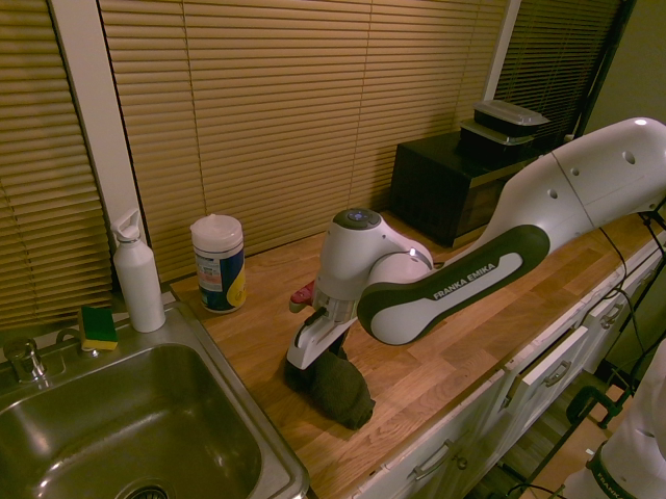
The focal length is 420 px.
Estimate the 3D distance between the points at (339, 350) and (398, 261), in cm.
30.3
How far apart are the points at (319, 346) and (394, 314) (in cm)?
20.1
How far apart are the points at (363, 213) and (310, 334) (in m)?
0.206
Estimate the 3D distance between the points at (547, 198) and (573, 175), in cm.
3.6
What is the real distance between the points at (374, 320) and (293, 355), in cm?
19.0
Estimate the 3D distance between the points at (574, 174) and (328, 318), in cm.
40.5
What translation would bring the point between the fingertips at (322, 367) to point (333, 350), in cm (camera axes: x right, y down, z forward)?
2.2, -2.7, 2.3
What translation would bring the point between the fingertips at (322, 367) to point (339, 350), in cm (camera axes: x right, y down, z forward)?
3.5, -3.0, 1.1
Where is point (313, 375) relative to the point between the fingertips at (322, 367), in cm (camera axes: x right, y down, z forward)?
-1.4, 0.1, -5.2
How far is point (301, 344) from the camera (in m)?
0.659
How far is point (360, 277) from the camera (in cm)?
63.0
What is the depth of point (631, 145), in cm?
44.9
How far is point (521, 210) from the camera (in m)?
0.493
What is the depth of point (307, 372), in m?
0.757
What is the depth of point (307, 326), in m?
0.645
